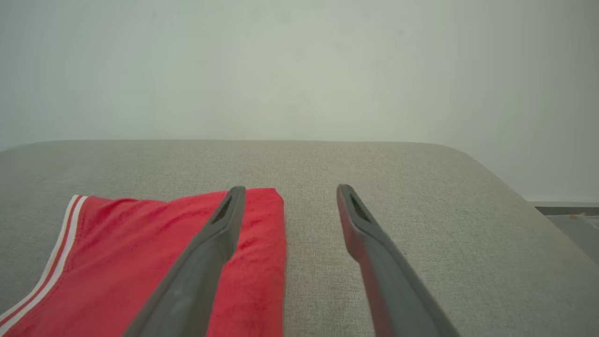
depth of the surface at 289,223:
26.5 cm
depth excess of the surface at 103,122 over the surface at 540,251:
42.0 cm
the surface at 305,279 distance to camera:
21.0 cm
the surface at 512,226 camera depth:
27.2 cm
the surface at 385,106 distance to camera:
61.5 cm
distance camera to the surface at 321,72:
57.6 cm
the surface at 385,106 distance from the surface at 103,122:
81.0 cm
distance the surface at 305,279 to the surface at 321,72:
50.2 cm
